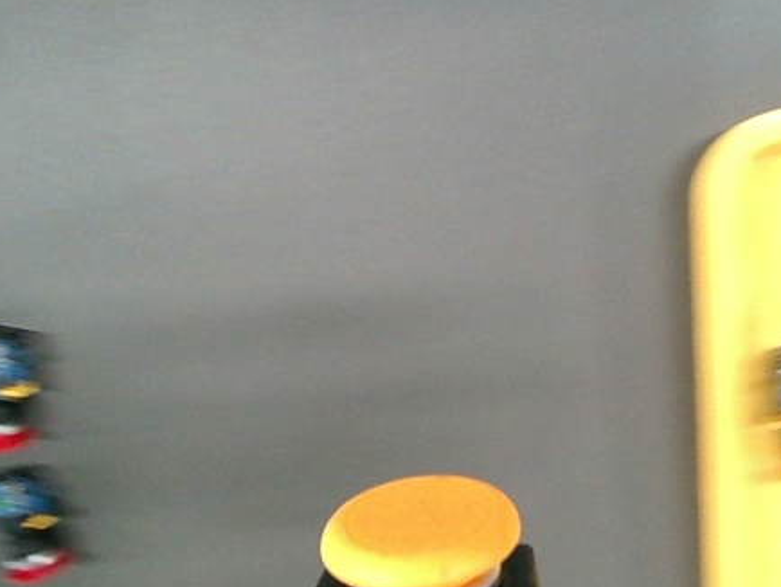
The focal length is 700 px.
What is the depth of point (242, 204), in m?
0.405
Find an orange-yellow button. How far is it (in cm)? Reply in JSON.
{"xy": [427, 535], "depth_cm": 13.3}
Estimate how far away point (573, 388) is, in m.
0.414
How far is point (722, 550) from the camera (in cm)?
40.9
